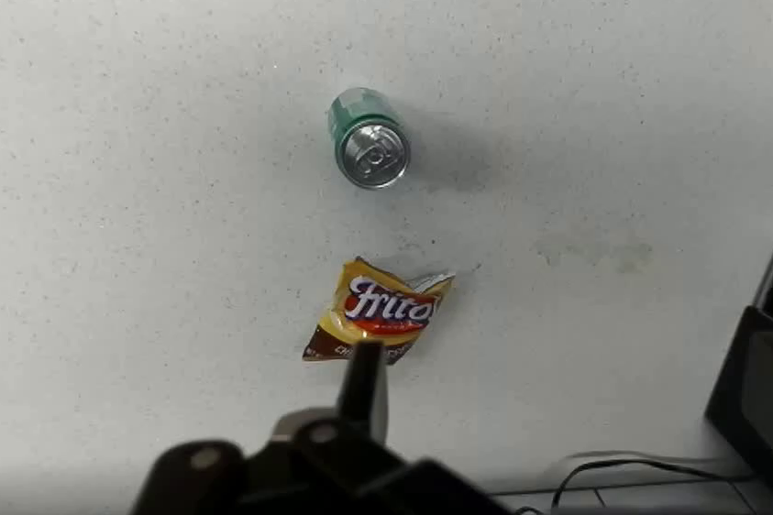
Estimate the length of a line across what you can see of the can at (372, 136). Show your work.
True size ≈ 5.1 cm
Endpoints: (335, 150), (401, 126)
Apparent size = √((401 - 335)² + (150 - 126)²) = 70 px
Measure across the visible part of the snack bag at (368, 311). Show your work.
True size ≈ 9.2 cm
Endpoints: (334, 295), (418, 336)
Apparent size = √((418 - 334)² + (336 - 295)²) = 93 px
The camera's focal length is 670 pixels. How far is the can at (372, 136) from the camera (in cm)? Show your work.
Depth = focal length × true size / apparent size = 670 × 5.1 / 70 = 48.8 cm
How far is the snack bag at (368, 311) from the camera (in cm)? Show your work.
Depth = focal length × true size / apparent size = 670 × 9.2 / 93 = 66.3 cm
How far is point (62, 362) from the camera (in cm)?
63.0
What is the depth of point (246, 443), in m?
0.72
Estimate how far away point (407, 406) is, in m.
0.73
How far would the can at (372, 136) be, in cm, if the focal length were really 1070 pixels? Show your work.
Depth = focal length × true size / apparent size = 1070 × 5.1 / 70 = 78.0 cm
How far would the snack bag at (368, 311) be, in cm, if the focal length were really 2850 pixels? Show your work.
Depth = focal length × true size / apparent size = 2850 × 9.2 / 93 = 281.9 cm
